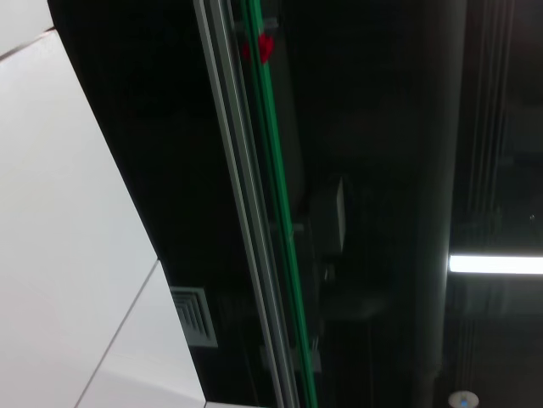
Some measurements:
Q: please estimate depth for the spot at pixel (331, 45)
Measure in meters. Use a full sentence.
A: Measured from the camera, the spot at pixel (331, 45) is 2.213 meters away.
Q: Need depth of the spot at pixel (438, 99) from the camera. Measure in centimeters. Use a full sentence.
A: Measured from the camera, the spot at pixel (438, 99) is 224.1 centimeters away.
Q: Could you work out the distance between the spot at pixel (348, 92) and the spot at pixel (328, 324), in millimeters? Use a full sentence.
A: The real-world distance between the spot at pixel (348, 92) and the spot at pixel (328, 324) is approximately 1454 millimeters.
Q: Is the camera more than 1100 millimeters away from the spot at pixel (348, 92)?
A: yes
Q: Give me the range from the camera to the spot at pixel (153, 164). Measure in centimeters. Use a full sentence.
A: The camera is separated from the spot at pixel (153, 164) by 244.2 centimeters.
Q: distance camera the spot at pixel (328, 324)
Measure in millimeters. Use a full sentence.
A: The estimated depth of the spot at pixel (328, 324) from the camera is 3106 millimeters.
